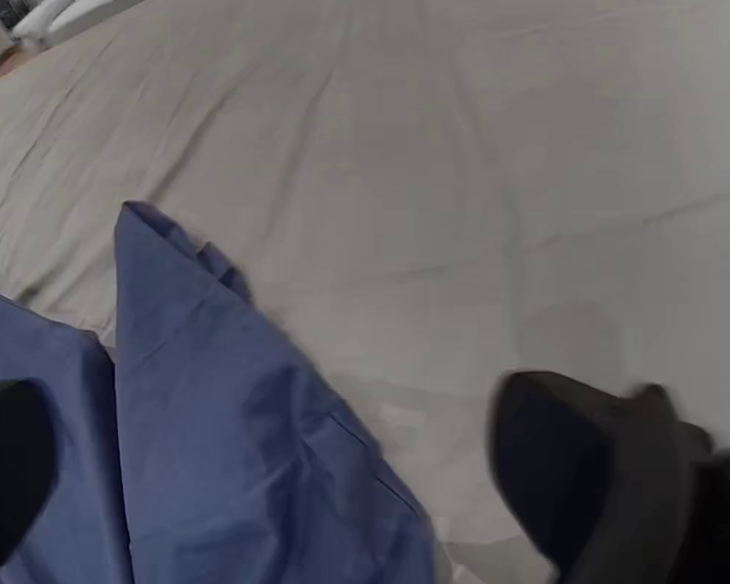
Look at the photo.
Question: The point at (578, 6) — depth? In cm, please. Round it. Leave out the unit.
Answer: 33

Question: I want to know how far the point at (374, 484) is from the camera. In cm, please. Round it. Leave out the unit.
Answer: 20

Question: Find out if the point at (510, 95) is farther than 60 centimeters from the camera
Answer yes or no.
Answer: No

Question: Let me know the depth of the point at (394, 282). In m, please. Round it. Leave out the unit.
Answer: 0.25

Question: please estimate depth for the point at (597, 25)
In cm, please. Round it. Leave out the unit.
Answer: 31

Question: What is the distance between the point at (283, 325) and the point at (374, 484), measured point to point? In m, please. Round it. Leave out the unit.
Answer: 0.11

